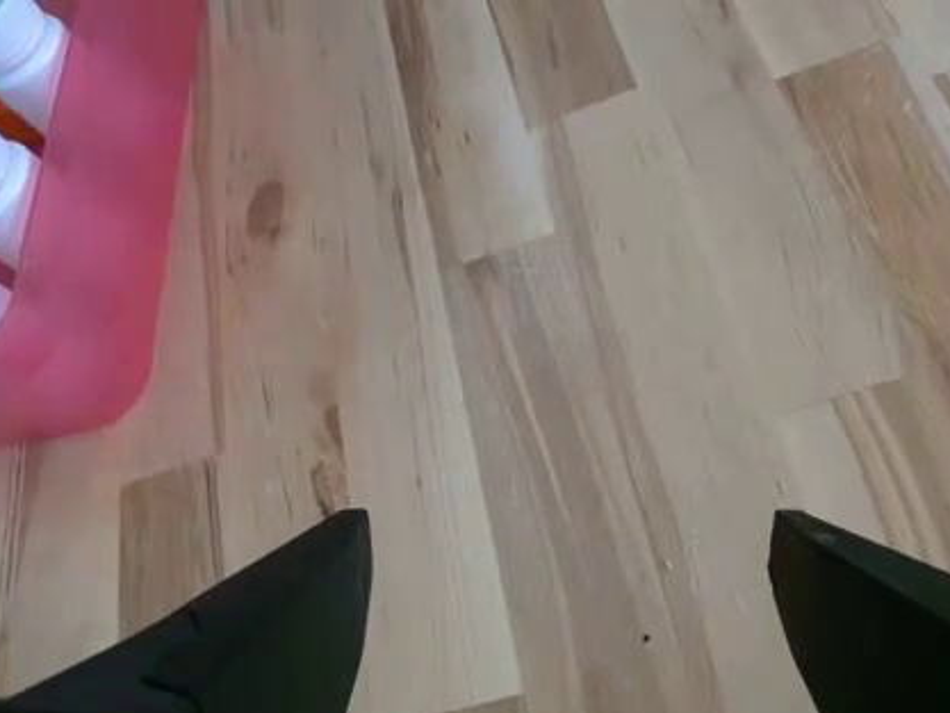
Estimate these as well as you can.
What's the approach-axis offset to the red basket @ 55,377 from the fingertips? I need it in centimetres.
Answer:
The remaining forward travel before the fingers are even with the red basket @ 55,377 is 13.9 cm.
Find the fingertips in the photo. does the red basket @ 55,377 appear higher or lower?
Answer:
In the photo, the red basket @ 55,377 appears higher than the fingertips.
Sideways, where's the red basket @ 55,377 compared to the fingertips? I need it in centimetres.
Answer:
To be in line with the red basket @ 55,377, the fingertips should slide 16.3 cm left.
